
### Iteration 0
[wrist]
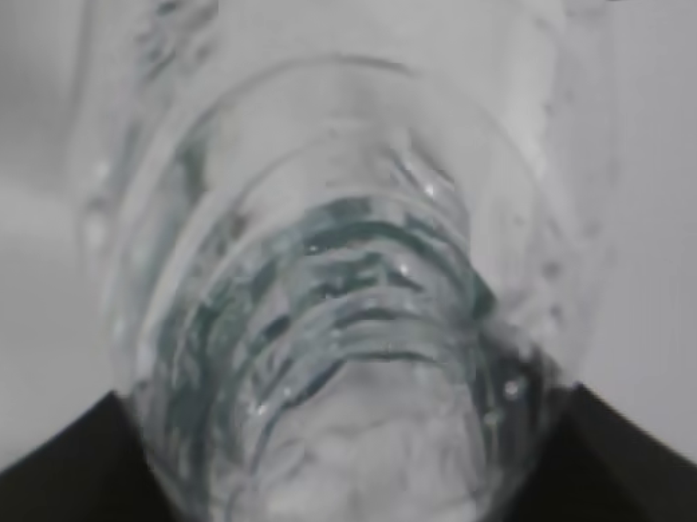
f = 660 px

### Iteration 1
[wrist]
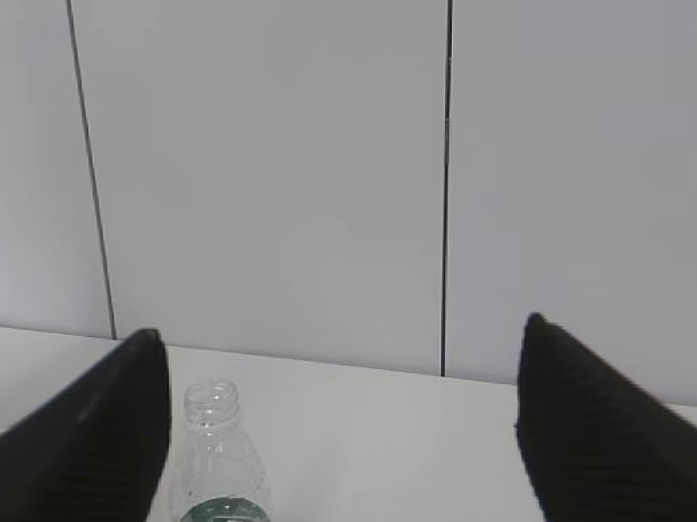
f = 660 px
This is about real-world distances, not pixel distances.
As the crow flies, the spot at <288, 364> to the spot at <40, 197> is 357 millimeters.
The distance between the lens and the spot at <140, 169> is 736 millimeters.
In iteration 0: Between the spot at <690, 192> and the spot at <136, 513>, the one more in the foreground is the spot at <136, 513>.
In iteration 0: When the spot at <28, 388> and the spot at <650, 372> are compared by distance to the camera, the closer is the spot at <28, 388>.
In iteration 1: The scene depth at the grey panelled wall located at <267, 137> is 681 millimeters.
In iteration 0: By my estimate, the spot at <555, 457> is 84 millimeters from the camera.
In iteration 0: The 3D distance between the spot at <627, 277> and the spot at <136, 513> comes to 396 millimeters.
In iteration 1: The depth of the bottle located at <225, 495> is 380 millimeters.
